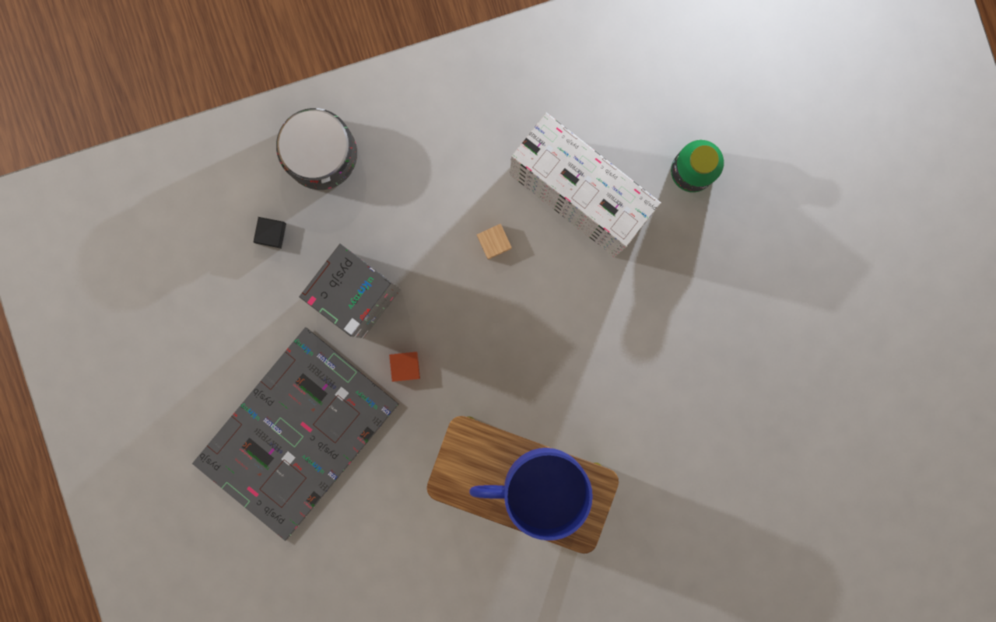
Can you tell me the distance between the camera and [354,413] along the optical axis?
2.415 metres

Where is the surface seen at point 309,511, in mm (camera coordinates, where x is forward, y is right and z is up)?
(2414, -216, -229)

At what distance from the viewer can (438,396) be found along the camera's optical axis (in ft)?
7.970

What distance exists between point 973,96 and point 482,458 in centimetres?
71.6

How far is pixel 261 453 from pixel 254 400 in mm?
61

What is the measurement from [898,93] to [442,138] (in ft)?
1.737

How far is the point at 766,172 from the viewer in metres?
2.435

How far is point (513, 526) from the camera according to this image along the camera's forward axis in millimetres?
2273

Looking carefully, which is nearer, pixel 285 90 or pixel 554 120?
pixel 554 120

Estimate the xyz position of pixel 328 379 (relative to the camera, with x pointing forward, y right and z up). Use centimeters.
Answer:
(241.6, -19.4, -7.9)

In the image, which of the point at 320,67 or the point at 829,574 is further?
the point at 320,67

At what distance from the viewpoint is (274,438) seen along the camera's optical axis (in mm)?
2414

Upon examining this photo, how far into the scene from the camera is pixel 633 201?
7.235 ft

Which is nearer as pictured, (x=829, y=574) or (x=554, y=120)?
(x=554, y=120)

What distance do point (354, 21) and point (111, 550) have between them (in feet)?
3.458

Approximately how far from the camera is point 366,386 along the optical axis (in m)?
2.416

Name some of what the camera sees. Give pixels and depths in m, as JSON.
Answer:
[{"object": "jar", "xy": [317, 148], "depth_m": 2.326}, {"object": "box", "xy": [349, 292], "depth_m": 2.214}]

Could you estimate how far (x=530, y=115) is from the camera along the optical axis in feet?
7.994
